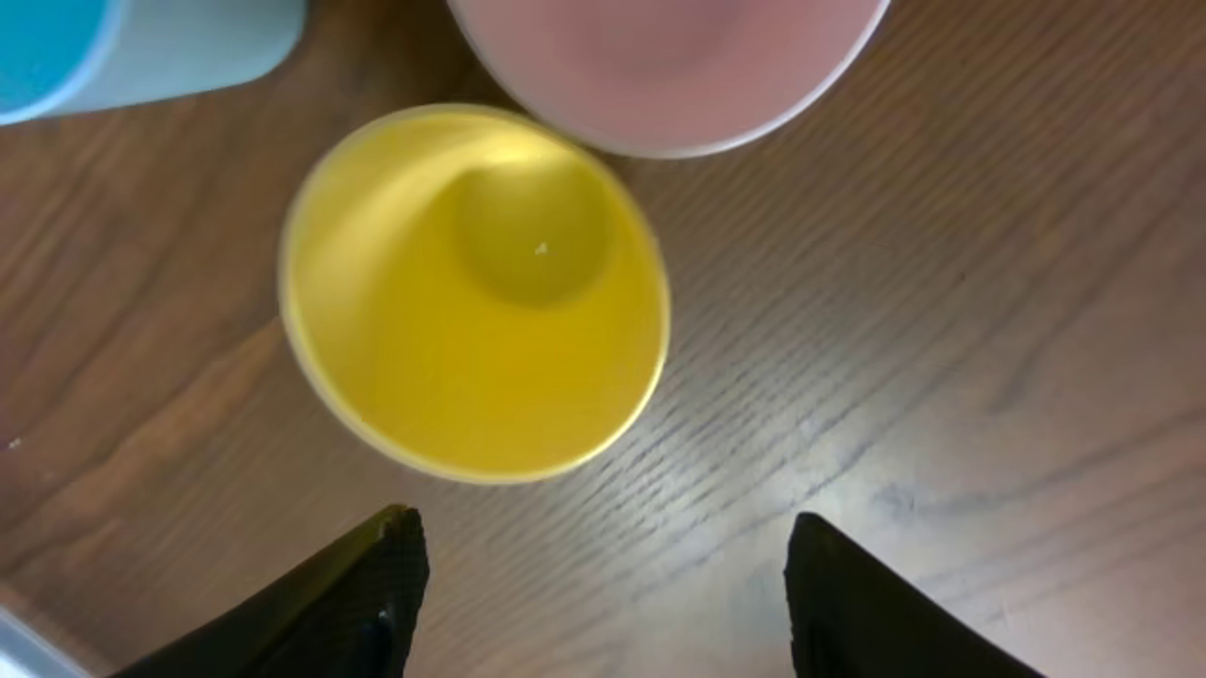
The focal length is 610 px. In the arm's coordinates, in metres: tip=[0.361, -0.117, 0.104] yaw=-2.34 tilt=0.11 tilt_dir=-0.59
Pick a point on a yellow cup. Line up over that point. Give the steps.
Yellow cup: pixel (475, 294)
Spot straight below the gripper: (606, 329)
Gap right in the image ≈ -0.041 m
Gap up in the image ≈ 0.015 m
Image right, in the arm's axes = (cos(yaw), sin(yaw)) = (cos(-2.34), sin(-2.34)) = (-0.696, -0.718)
Image up, in the arm's axes = (-sin(yaw), cos(yaw)) = (0.718, -0.696)
Move = gap right × image right + gap up × image up = -0.041 × (-0.696, -0.718) + 0.015 × (0.718, -0.696) = (0.039, 0.019) m
New position = tip + move = (0.361, -0.117) + (0.039, 0.019) = (0.400, -0.098) m
Length of the move = √(0.039² + 0.019²) = 0.043 m
Lined up before the move (within 0.02 m)? 0.043 ≥ 0.02, so no
